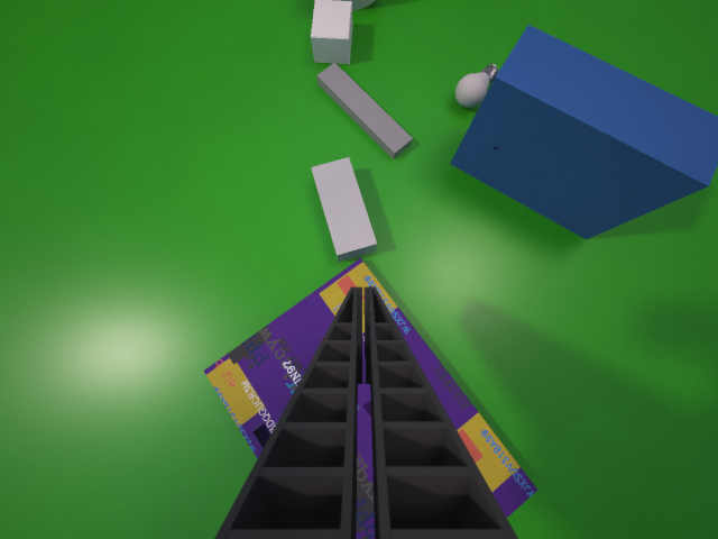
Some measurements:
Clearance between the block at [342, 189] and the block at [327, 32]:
3.8 inches
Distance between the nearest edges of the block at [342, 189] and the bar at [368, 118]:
1.2 inches
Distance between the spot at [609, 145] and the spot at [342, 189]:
6.0 inches
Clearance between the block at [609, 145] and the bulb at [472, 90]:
0.4 inches
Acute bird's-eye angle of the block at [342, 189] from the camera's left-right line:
73 degrees
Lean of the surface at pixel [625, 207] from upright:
0 degrees
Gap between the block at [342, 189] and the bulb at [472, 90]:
4.0 inches
